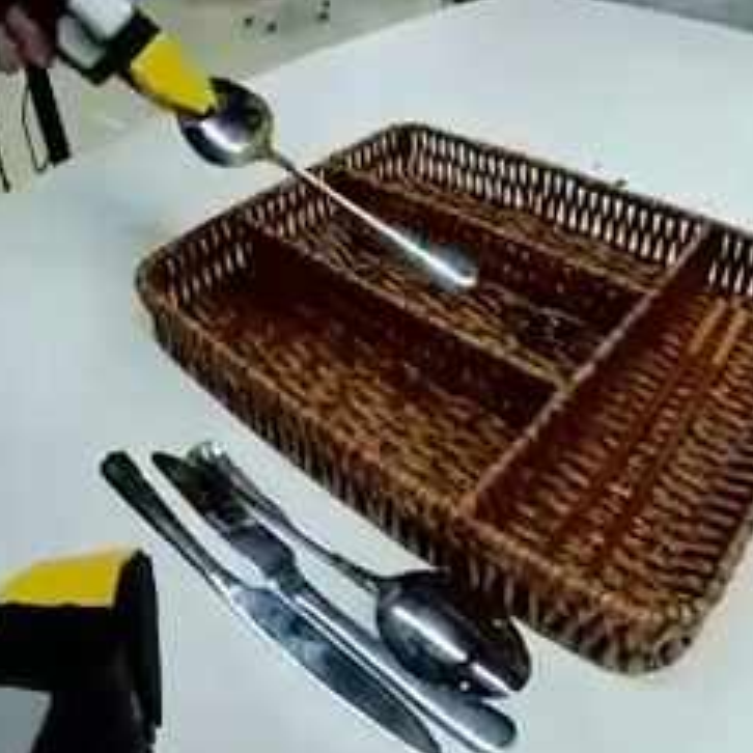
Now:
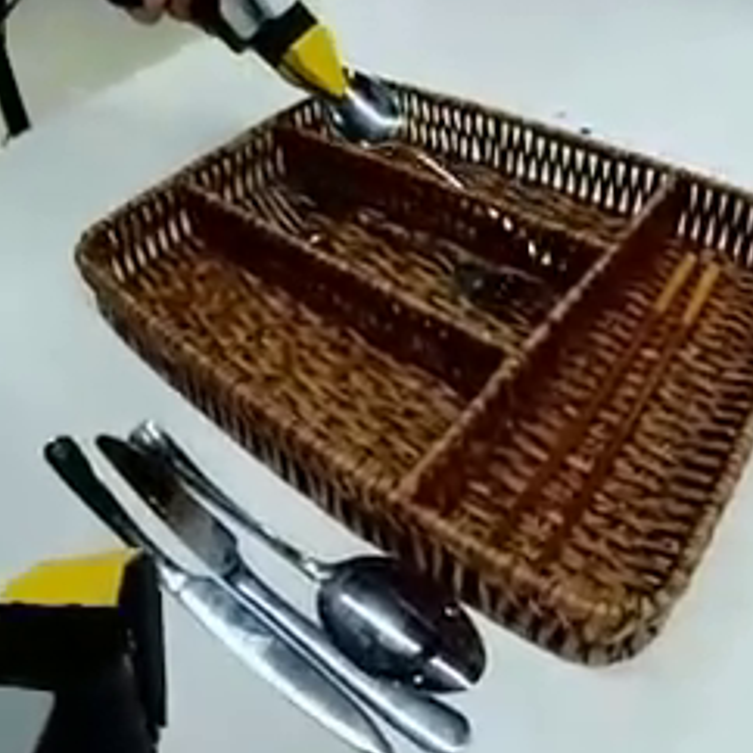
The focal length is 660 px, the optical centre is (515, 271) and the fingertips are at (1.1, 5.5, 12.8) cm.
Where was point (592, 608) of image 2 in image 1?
[637, 615]
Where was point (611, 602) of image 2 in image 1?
[654, 609]
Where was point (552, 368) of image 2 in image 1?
[594, 403]
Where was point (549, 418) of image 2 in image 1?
[591, 448]
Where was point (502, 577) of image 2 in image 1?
[553, 588]
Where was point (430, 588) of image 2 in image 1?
[481, 601]
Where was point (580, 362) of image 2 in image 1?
[620, 398]
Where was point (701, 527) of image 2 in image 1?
[733, 546]
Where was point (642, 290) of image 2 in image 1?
[676, 333]
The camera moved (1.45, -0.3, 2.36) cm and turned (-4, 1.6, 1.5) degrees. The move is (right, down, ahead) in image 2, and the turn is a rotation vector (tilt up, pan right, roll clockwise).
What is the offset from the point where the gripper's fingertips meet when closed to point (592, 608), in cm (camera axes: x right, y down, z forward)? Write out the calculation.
Same point in image 1: (637, 615)
Lens distortion: too large to triangulate
Depth ≈ 18.3 cm
Right of the camera ≈ 2.4 cm
Down from the camera ≈ 10.4 cm
Offset = (right, down, depth) - fingertips = (2.4, 10.4, 18.3) - (1.1, 5.5, 12.8) = (1.3, 4.9, 5.5) cm
Between the fingers? no
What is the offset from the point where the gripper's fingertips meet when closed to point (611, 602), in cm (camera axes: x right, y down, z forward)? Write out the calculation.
Same point in image 1: (654, 609)
Lens distortion: too large to triangulate
Depth ≈ 22.9 cm
Right of the camera ≈ 3.7 cm
Down from the camera ≈ 12.7 cm
Offset = (right, down, depth) - fingertips = (3.7, 12.7, 22.9) - (1.1, 5.5, 12.8) = (2.6, 7.2, 10.1) cm
Between the fingers? no
